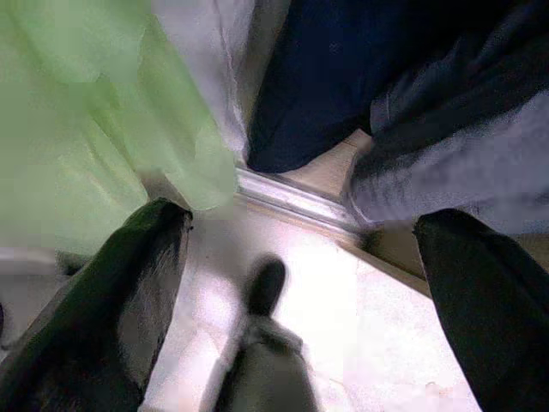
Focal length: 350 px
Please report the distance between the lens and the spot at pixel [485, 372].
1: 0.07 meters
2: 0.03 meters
1

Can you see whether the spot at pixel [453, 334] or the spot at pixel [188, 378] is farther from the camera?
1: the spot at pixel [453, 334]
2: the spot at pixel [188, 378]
2

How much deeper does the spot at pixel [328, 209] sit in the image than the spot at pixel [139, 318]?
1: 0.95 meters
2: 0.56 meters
2

